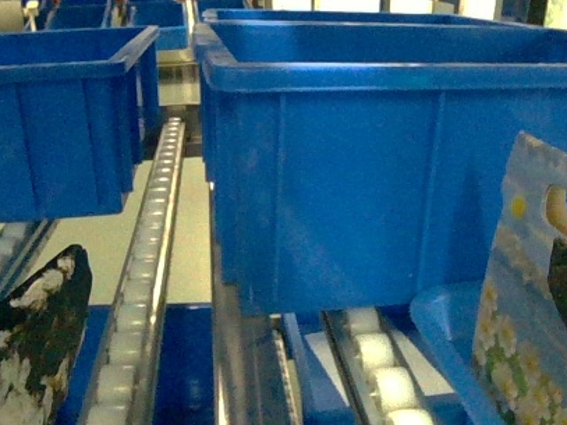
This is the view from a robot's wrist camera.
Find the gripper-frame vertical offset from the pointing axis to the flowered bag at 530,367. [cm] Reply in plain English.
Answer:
In the gripper frame, the vertical correction needed to align with the flowered bag at 530,367 is 16.6 centimetres down.
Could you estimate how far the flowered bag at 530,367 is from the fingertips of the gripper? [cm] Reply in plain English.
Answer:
The flowered bag at 530,367 lies roughly 22.6 centimetres from the fingertips.
